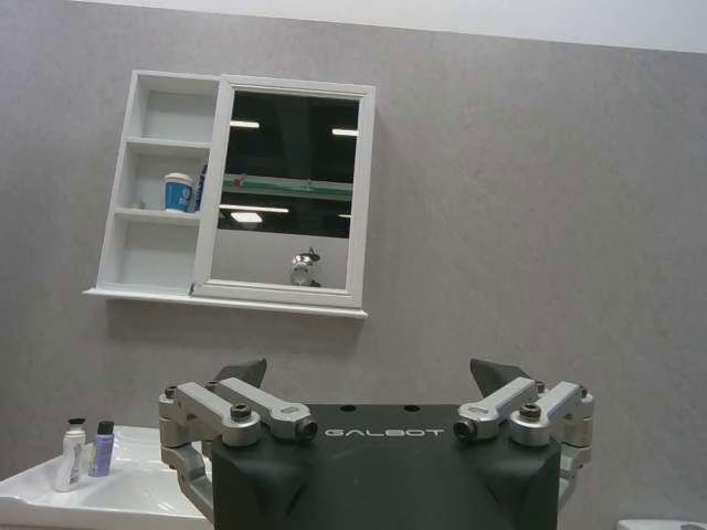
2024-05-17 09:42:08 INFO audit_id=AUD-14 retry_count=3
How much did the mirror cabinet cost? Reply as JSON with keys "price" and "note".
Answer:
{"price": null, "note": "can't tell the price from a photo"}
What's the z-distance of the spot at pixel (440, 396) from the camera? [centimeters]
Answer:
Estimated at 128 cm.
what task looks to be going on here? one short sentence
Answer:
No clear task is under way; the gripper is just facing the wall and holding nothing visible.
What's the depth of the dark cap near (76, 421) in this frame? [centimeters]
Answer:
The camera is 92 cm from the dark cap near (76, 421).
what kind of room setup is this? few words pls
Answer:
A bathroom-style washroom setup
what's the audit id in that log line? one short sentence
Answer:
The audit id is AUD-14.
